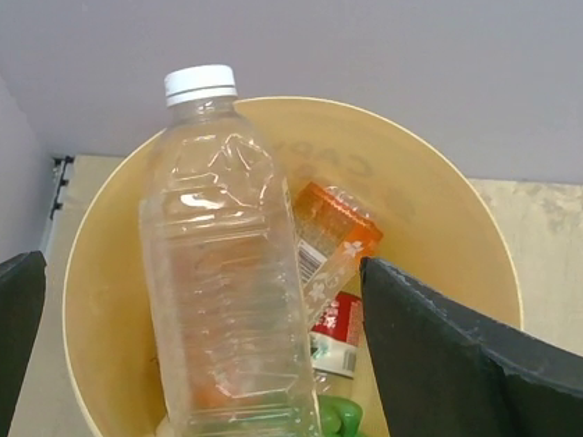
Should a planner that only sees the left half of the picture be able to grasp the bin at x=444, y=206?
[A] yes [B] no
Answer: [B] no
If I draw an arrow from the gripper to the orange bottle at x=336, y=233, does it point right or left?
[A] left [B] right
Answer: [B] right
